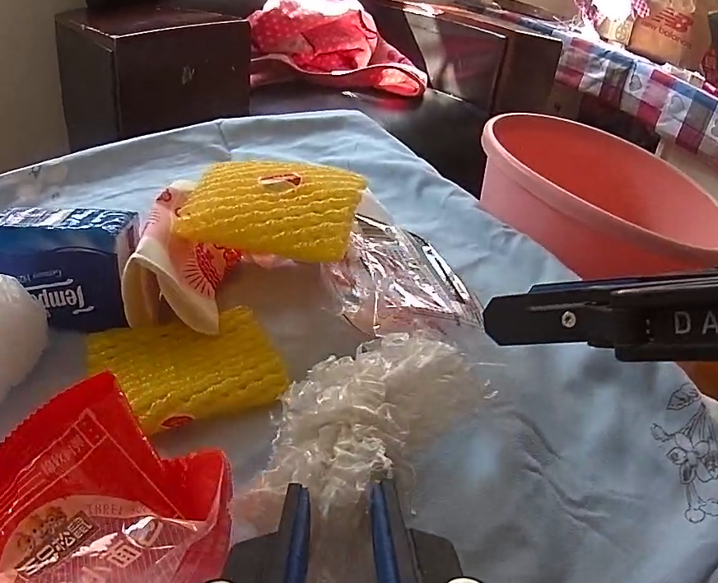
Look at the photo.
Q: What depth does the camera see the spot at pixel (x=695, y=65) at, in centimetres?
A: About 146.9 cm.
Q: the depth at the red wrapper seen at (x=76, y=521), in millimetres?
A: About 117 mm.
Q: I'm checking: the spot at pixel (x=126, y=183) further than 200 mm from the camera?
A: Yes.
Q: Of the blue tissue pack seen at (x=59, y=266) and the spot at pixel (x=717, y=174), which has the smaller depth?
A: The blue tissue pack seen at (x=59, y=266).
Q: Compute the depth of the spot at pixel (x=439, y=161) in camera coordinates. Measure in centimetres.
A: About 90.3 cm.
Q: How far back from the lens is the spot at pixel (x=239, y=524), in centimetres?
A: About 12.2 cm.
